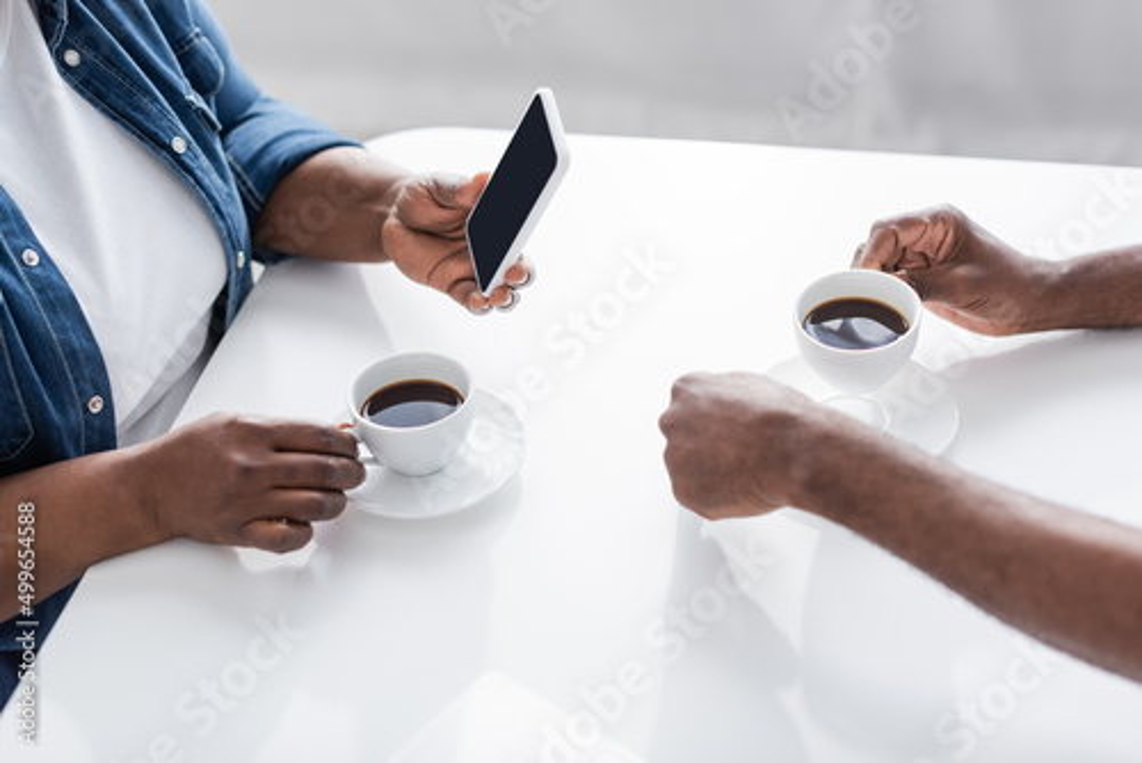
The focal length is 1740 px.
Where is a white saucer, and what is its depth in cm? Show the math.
Position in the image: (898, 398)
Opposite edges: (770, 368), (958, 421)
Size in the image = √((958 − 770)² + (421 − 368)²) = 195 px
Actual size ≈ 13.2 cm
Distance = focal length × actual size ÷ size in the image = 1740 × 13.2 ÷ 195 = 117.8 cm
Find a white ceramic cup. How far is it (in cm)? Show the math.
Position in the image: (412, 439)
Opposite edges: (405, 352), (421, 476)
Size in the image = √((421 − 405)² + (476 − 352)²) = 125 px
Actual size ≈ 8.2 cm
Distance = focal length × actual size ÷ size in the image = 1740 × 8.2 ÷ 125 = 114.1 cm
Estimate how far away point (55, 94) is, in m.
1.24
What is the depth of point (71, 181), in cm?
123.1
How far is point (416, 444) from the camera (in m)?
1.13
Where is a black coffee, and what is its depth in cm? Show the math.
Position in the image: (855, 323)
Opposite edges: (805, 323), (907, 325)
Size in the image = √((907 − 805)² + (325 − 323)²) = 102 px
Actual size ≈ 6.9 cm
Distance = focal length × actual size ÷ size in the image = 1740 × 6.9 ÷ 102 = 117.7 cm
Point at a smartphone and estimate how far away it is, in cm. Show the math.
Position in the image: (517, 193)
Opposite edges: (480, 291), (553, 97)
Size in the image = √((553 − 480)² + (291 − 97)²) = 207 px
Actual size ≈ 14.1 cm
Distance = focal length × actual size ÷ size in the image = 1740 × 14.1 ÷ 207 = 118.5 cm
